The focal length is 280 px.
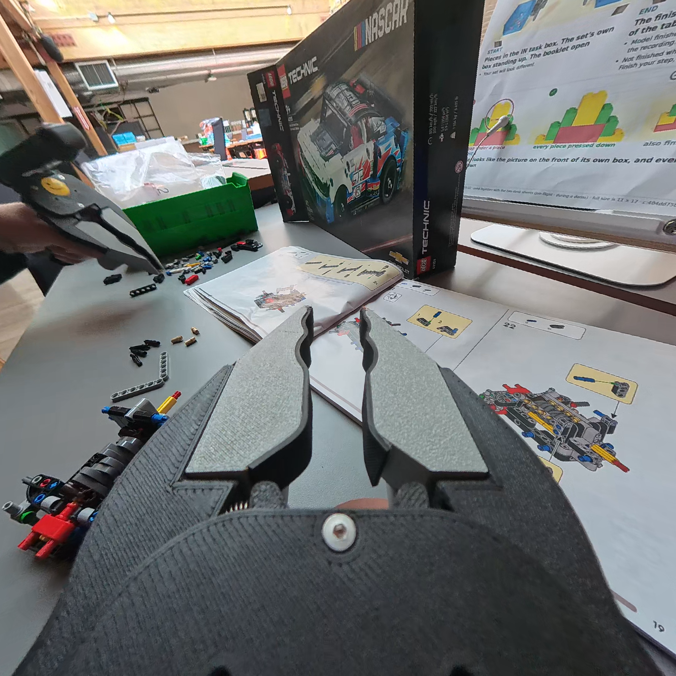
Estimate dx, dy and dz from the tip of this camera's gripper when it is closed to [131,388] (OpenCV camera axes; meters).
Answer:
(-0.198, 0.062, 0.120)

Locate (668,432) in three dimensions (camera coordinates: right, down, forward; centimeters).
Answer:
(19.2, 5.5, 16.4)

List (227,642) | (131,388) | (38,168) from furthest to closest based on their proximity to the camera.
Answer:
(38,168) → (131,388) → (227,642)

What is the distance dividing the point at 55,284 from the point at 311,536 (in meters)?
0.778

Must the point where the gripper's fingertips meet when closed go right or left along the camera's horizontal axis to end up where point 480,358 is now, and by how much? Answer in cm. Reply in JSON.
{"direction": "right", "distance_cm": 11.7}

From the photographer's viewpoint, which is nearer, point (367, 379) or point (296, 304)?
point (367, 379)

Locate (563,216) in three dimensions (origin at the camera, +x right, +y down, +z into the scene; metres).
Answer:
(0.208, -0.112, 0.261)

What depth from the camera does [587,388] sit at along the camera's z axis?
0.196 m

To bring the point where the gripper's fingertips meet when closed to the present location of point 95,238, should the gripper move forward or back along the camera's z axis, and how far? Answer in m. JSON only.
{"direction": "forward", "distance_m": 0.215}

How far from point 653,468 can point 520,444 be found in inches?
6.06

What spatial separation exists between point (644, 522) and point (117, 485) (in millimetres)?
214

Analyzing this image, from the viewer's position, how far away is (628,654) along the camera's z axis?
4.1 centimetres

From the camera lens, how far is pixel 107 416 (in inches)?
9.91

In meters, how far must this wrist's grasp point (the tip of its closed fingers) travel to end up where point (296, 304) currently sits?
0.191

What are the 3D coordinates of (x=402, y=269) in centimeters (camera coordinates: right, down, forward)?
(8.4, -8.9, 36.8)

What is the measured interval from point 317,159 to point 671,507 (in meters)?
0.554

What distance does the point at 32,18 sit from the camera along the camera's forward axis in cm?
475.9

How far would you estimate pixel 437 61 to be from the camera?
0.237 metres

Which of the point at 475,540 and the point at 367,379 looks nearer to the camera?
the point at 475,540

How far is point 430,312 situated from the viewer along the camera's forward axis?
0.956 ft

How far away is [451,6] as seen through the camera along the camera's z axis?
0.222 metres

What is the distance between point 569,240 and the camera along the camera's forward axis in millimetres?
361

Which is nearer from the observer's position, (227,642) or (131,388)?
(227,642)

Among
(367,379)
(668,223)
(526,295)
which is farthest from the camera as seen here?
(526,295)

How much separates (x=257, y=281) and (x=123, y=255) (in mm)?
178

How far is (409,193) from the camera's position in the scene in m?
0.297

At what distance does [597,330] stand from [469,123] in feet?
0.738
